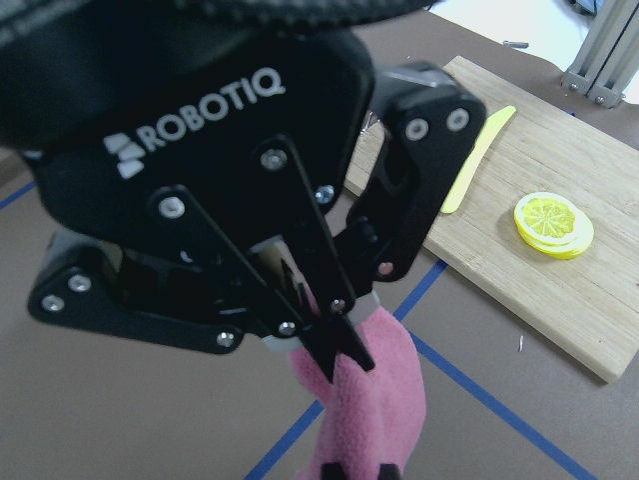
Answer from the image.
Input: Find the cloth and give the pixel. It may not be in the frame, in which case answer "absent".
Output: <373, 390>
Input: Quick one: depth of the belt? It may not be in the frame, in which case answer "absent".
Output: absent
